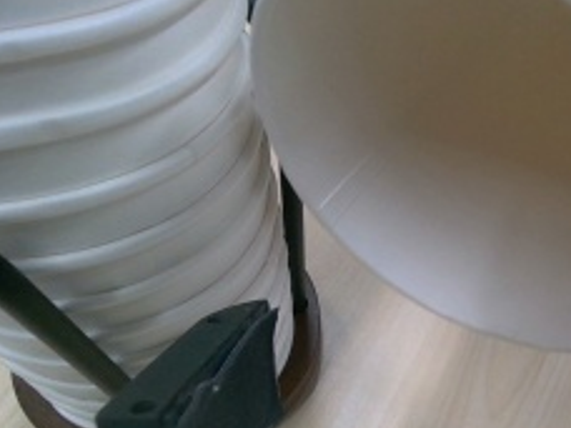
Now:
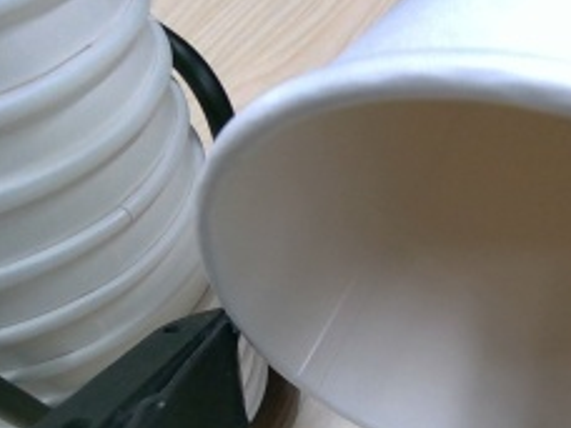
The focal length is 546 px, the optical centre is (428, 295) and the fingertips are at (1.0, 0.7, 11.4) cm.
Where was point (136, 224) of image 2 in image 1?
[199, 164]
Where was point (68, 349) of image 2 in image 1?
[119, 284]
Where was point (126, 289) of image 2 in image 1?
[181, 230]
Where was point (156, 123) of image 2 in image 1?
[229, 65]
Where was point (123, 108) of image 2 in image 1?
[204, 44]
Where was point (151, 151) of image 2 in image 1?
[221, 93]
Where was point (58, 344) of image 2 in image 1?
[110, 278]
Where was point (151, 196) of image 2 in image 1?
[216, 138]
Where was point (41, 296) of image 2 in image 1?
[102, 226]
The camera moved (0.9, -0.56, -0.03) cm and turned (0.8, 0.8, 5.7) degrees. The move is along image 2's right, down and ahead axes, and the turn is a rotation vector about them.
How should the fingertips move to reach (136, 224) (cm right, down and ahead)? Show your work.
Same point in image 1: (199, 164)
Lens distortion: small
Corrected for the turn = (199, 164) rotated by (-0.8, -0.8, -5.7) degrees = (179, 195)
Disparity in x = 179 − 136 = 43 px
Pixels from centre = 179 − 428 = -249 px
Depth = (focal length × move right − pixels from centre × move ahead) / disparity = (546 × 0.9 − (-249) × (-0.03)) / 43 = (491.4 − 7.47) / 43 = 483.93 / 43 = 11.3 cm
Right of the camera = (x − centre x) × depth / focal length = (136 − 428) × 11.3 / 546 = -6.0 cm
Down from the camera = (y − centre y) × depth / focal length = (224 − 295) × 11.3 / 546 = -1.5 cm
Offset = (right, down, depth) − fingertips = (-6.0, -1.5, 11.3) − (1.0, 0.7, 11.4) = (-7.0, -2.2, -0.1) cm
Would the fingertips close on that exact spot? no
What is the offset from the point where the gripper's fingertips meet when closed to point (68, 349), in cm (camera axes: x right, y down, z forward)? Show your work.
Same point in image 1: (119, 284)
Lens distortion: small
Corrected for the turn = (119, 284) rotated by (-0.8, -0.8, -5.7) degrees = (110, 323)
Disparity in x = 110 − 68 = 42 px
Pixels from centre = 110 − 428 = -318 px
Depth = (focal length × move right − pixels from centre × move ahead) / disparity = (546 × 0.9 − (-318) × (-0.03)) / 42 = (491.4 − 9.54) / 42 = 481.86 / 42 = 11.5 cm
Right of the camera = (x − centre x) × depth / focal length = (68 − 428) × 11.5 / 546 = -7.6 cm
Down from the camera = (y − centre y) × depth / focal length = (349 − 295) × 11.5 / 546 = 1.1 cm
Offset = (right, down, depth) − fingertips = (-7.6, 1.1, 11.5) − (1.0, 0.7, 11.4) = (-8.6, 0.4, 0.1) cm
Would the fingertips close on that exact spot? no
